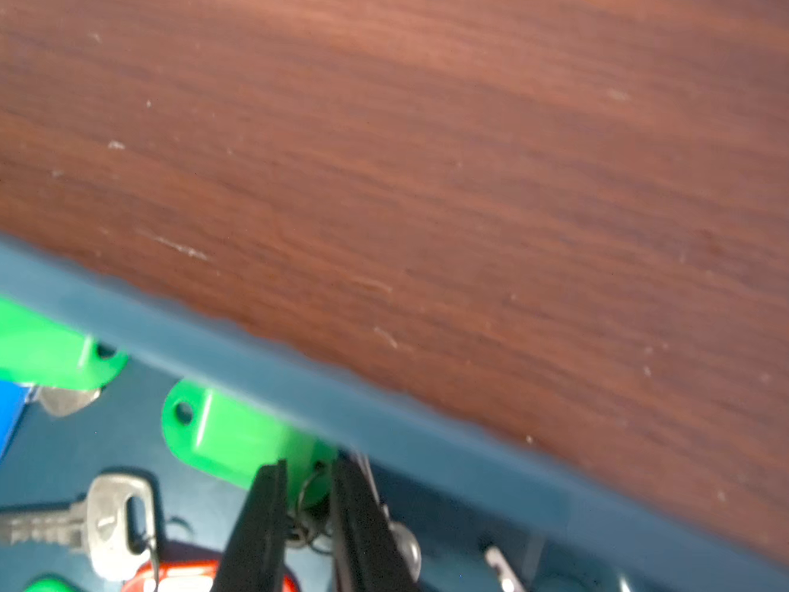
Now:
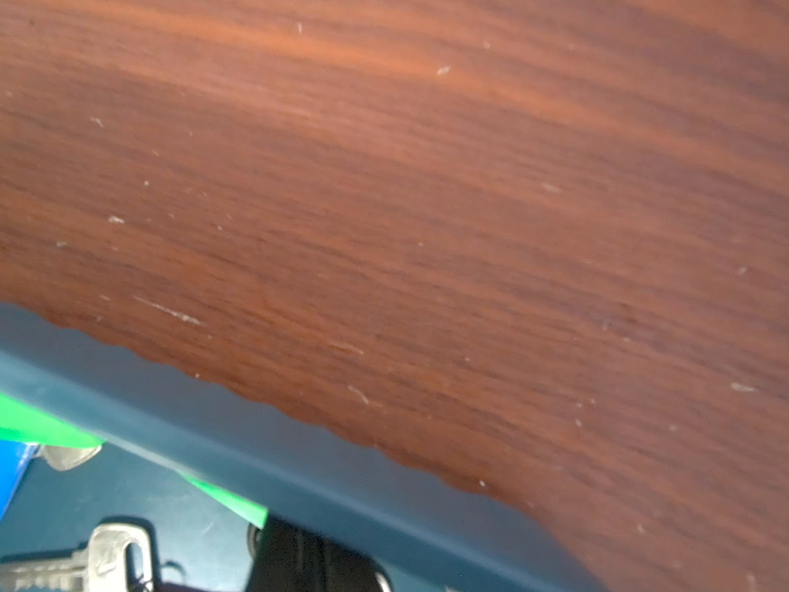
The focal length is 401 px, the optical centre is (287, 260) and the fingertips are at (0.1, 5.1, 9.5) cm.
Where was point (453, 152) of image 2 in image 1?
[500, 57]
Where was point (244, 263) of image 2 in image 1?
[257, 190]
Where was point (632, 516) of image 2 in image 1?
[712, 481]
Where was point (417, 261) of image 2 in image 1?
[456, 185]
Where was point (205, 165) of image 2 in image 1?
[214, 82]
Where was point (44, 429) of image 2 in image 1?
[38, 368]
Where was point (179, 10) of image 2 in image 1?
out of view
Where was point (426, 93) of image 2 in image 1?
out of view
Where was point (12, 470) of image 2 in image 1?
[7, 413]
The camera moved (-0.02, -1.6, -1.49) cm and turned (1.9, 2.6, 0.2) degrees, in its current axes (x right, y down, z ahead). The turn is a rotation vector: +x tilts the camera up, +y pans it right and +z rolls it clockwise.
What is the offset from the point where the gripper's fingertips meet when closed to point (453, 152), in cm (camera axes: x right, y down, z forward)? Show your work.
In image 1: (500, 57)
Lens distortion: small
Without the rotation = (500, 57) rotated by (-1.9, -2.6, -0.2) degrees = (473, 77)
Shift in y = 77 - 152 = -75 px
Pixels from centre = 77 - 260 = -183 px
Depth = (focal length * move down - pixels from centre * move ahead) / shift = (401 * (-1.6) - (-183) * (-1.49)) / (-75) = (-641.6 - 272.67) / (-75) = -914.27 / (-75) = 12.2 cm
Right of the camera ≈ 5.0 cm
Down from the camera ≈ -3.1 cm
Offset = (right, down, depth) - fingertips = (5.0, -3.1, 12.2) - (0.1, 5.1, 9.5) = (4.9, -8.2, 2.7) cm
If I closed now, would that point be between the fingertips? no
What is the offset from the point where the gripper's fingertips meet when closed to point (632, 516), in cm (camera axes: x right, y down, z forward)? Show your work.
In image 1: (712, 481)
Lens distortion: small
Without the rotation = (712, 481) rotated by (-1.9, -2.6, -0.2) degrees = (683, 487)
Shift in x = 683 - 632 = 51 px
Pixels from centre = 683 - 287 = 396 px
Depth = (focal length * move right - pixels from centre * move ahead) / shift = (401 * (-0.02) - 396 * (-1.49)) / 51 = (-8.02 - (-590.04)) / 51 = 582.02 / 51 = 11.4 cm
Right of the camera ≈ 9.8 cm
Down from the camera ≈ 6.8 cm
Offset = (right, down, depth) - fingertips = (9.8, 6.8, 11.4) - (0.1, 5.1, 9.5) = (9.7, 1.7, 1.9) cm
If I closed now, would that point be between the fingertips? no
